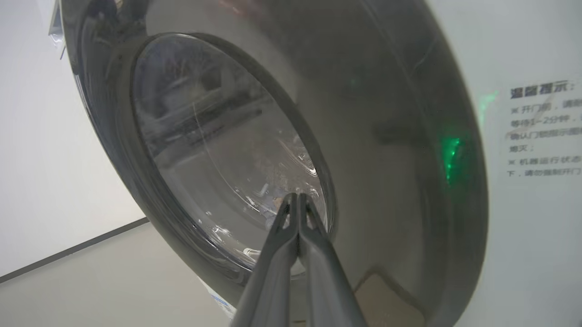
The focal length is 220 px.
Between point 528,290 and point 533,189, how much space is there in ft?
0.221

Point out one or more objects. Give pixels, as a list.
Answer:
- door (386,136)
- printed notice (544,129)

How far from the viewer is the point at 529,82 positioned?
8.3 cm

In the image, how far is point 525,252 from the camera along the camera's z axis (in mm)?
108

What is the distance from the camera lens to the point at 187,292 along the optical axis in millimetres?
737

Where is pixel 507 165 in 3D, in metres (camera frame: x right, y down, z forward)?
(0.099, 0.002, 0.097)

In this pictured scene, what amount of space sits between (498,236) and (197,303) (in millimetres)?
802

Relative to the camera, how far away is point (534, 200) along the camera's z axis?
97 millimetres

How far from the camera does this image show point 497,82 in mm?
88

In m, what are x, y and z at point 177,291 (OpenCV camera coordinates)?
(-0.390, 0.451, 0.754)

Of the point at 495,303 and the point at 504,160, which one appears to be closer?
the point at 504,160

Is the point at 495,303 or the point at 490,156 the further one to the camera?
the point at 495,303

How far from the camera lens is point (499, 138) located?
9.3cm

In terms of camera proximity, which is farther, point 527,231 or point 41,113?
point 41,113

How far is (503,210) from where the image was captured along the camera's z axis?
0.106m

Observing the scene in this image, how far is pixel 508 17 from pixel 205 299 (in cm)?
85.1

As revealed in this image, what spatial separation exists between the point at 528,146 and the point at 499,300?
0.329ft

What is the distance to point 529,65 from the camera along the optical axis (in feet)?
0.264
